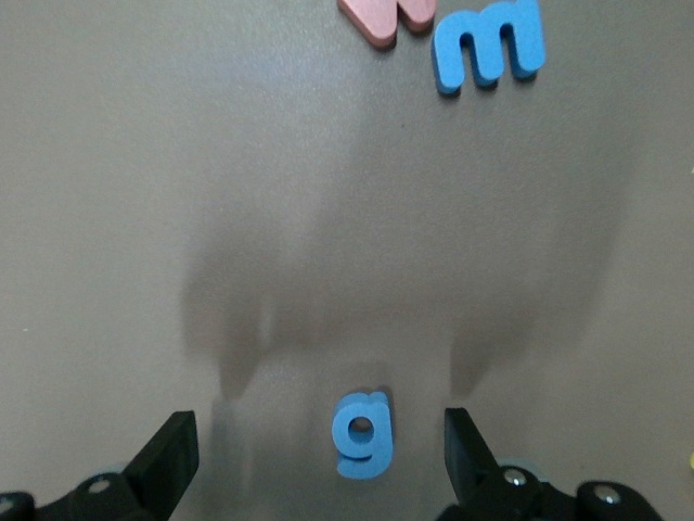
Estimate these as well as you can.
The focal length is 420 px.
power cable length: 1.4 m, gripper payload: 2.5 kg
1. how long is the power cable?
the power cable is 1.4 m long.
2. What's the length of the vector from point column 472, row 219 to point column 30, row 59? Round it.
About 17cm
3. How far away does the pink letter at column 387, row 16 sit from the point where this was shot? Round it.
About 14cm
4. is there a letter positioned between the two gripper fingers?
yes, there's a letter sitting between the two fingers.
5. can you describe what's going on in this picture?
a gripper with two black fingers is over a plain greyish surface with a few colourful letters on it. a blue g sits between the fingers, while a blue m and part of a pink letter are up at the top. soft shadows fall across the middle of the surface.
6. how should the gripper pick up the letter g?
lower the open fingers to either side of it and close them gently on its outer edges.
